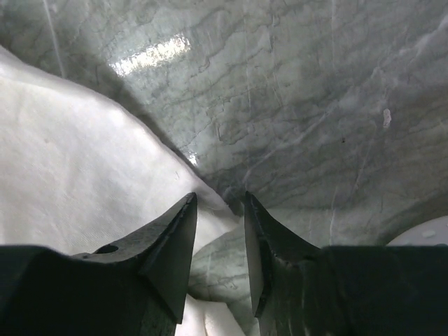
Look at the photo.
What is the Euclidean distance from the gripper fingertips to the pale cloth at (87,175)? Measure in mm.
71 millimeters

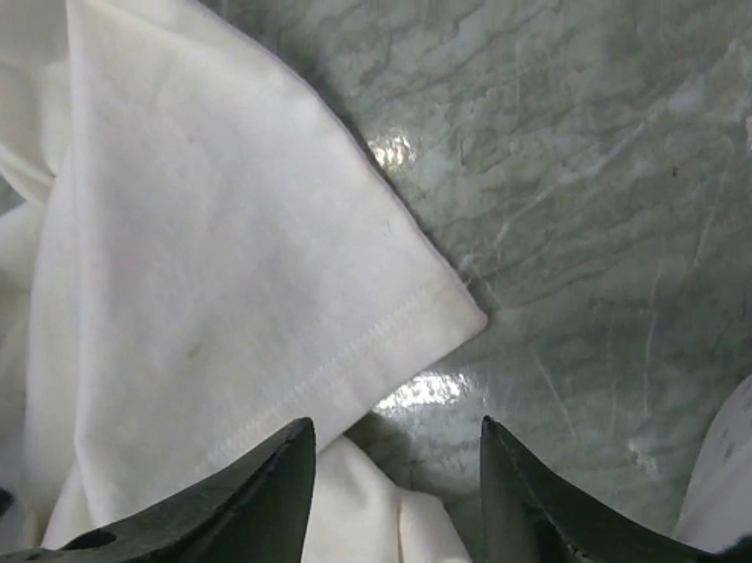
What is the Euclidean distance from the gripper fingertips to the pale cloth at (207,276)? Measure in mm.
80 millimeters

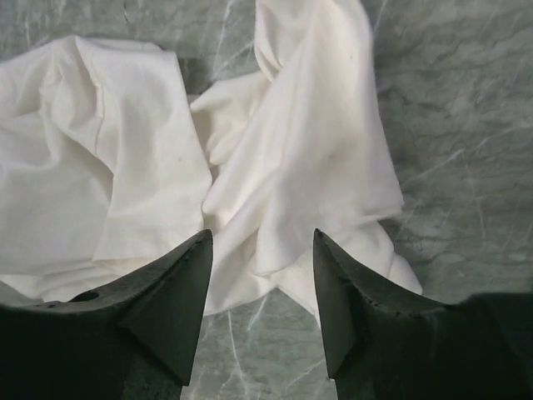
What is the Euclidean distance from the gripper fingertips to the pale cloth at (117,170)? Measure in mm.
169 millimeters

